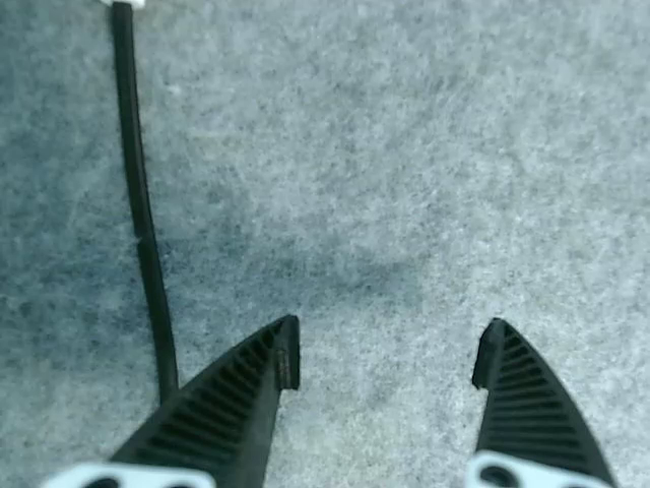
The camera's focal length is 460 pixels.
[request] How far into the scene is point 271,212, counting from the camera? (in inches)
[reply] 5.4 inches
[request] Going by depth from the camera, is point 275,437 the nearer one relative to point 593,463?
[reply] nope
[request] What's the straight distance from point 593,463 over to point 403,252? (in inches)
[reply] 3.1 inches
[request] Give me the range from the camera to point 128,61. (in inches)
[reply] 5.0 inches
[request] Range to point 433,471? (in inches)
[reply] 5.9 inches
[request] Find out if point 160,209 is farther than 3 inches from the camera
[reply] yep
